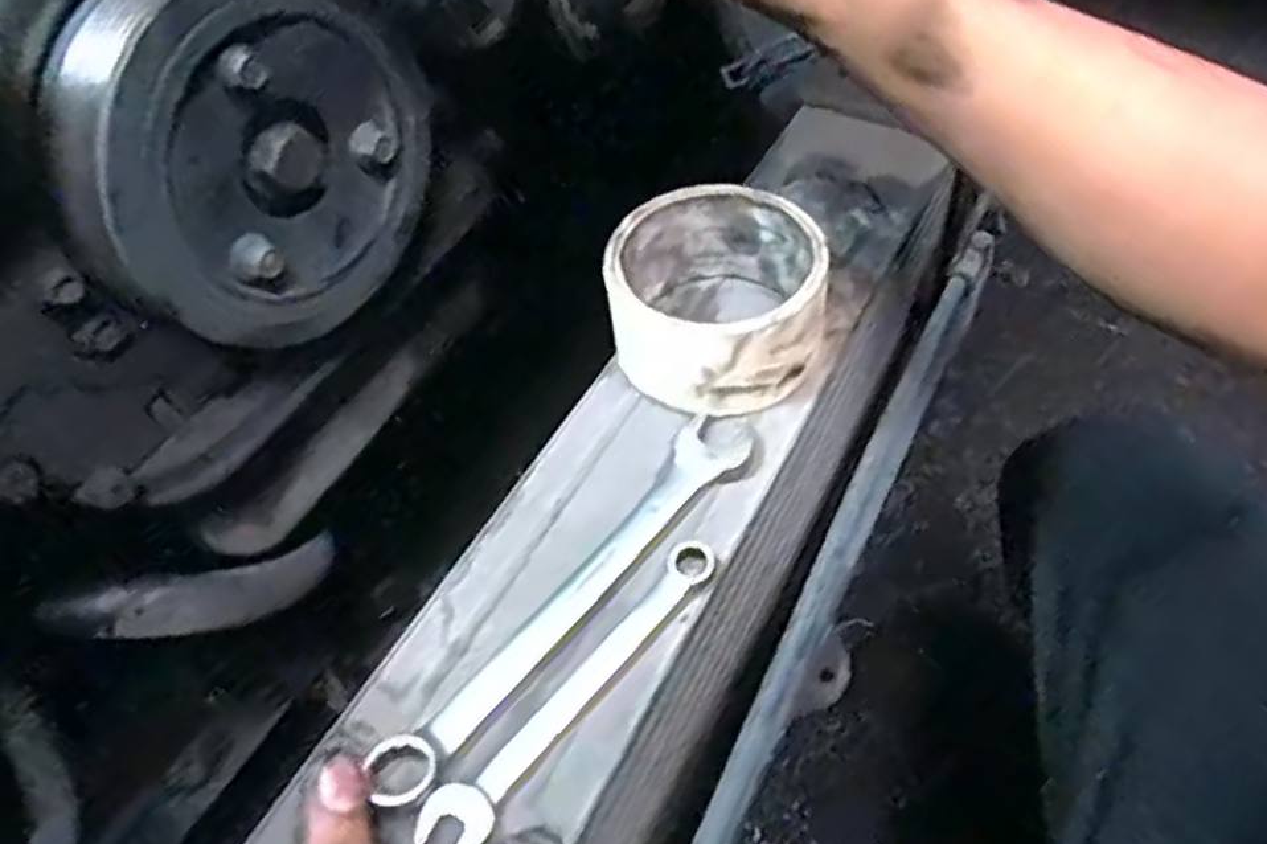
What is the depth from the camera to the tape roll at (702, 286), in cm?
39.5
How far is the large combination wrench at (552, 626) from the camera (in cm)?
33.4
